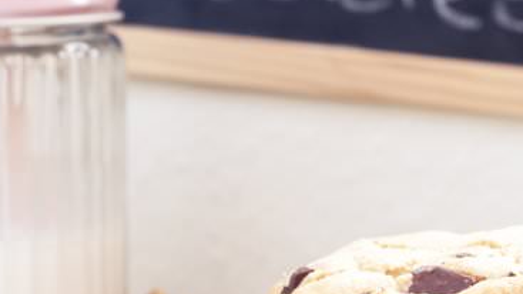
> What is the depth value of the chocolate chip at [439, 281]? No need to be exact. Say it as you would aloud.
forty-four centimetres
